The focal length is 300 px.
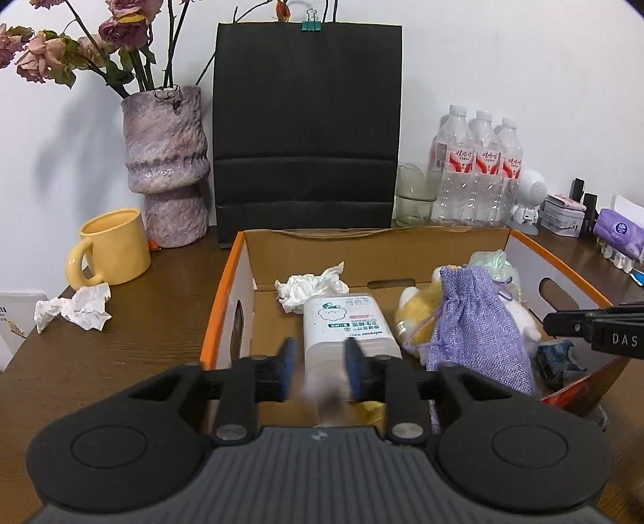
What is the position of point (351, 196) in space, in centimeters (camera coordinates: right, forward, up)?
(4.2, 41.3, 10.3)

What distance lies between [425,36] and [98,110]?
0.615 m

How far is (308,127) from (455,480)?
15.58 inches

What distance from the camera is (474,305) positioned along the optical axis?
20.1 centimetres

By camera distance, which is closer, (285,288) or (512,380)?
(512,380)

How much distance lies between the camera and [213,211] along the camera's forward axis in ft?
1.620

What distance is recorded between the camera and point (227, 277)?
21.3 cm

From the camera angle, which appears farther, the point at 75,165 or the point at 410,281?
the point at 75,165

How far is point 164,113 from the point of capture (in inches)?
12.59

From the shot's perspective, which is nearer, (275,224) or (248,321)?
(248,321)

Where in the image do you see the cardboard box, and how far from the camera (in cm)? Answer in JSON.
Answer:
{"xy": [226, 290], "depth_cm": 19.9}

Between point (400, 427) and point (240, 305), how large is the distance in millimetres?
194

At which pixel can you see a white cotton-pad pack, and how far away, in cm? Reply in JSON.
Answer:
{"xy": [345, 327], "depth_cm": 20.9}

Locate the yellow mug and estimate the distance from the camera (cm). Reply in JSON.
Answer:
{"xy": [110, 246], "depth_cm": 30.5}

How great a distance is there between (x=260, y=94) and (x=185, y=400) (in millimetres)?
375

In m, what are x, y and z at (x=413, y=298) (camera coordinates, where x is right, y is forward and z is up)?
(0.072, 0.226, -0.022)

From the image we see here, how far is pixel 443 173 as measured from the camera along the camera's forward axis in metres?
0.475

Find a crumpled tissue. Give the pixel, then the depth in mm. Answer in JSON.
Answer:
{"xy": [310, 288], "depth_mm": 257}

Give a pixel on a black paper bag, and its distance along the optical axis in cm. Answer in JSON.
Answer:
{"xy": [307, 129], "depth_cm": 36.5}

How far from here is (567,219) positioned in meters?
0.511

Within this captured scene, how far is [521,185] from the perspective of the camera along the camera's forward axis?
49.7 cm

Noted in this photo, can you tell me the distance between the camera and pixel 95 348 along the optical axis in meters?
0.230
